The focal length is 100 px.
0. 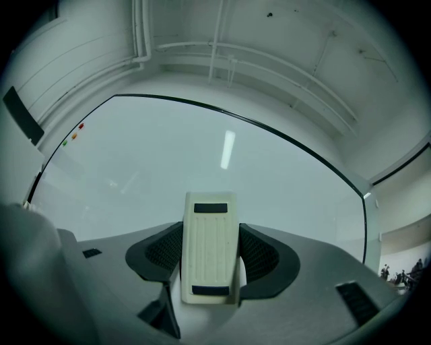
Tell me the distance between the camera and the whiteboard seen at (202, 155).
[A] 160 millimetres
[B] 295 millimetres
A
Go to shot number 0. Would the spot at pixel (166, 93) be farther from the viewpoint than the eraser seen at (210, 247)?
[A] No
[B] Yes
B
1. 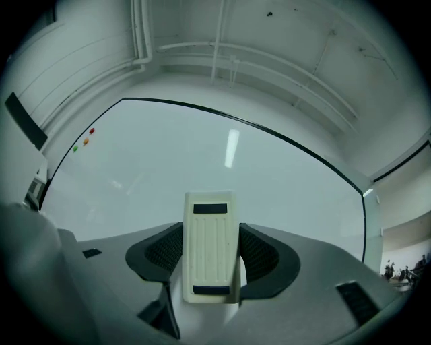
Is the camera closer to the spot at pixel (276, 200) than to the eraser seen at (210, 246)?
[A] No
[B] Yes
A
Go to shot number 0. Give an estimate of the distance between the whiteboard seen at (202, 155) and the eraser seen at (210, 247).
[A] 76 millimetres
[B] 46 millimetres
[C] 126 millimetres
C
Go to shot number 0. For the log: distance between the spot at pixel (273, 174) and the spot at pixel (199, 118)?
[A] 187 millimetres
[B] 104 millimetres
A
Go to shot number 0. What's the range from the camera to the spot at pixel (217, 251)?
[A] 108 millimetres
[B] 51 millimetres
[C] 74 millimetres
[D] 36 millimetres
C
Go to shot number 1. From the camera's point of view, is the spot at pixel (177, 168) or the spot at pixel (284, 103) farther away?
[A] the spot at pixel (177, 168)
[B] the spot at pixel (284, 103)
B
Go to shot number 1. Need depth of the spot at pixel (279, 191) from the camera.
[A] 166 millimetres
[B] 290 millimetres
A
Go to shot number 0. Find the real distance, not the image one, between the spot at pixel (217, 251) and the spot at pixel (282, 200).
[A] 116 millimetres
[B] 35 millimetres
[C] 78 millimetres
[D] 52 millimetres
A
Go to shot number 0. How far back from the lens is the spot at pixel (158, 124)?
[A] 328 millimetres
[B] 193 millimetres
B
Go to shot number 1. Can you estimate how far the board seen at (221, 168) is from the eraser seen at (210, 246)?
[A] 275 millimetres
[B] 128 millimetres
B
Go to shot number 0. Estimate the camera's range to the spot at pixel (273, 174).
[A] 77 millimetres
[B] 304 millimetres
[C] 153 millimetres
C
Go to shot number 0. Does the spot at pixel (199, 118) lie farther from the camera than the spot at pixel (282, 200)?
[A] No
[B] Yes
B
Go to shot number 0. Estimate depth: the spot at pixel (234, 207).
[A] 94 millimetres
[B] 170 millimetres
A
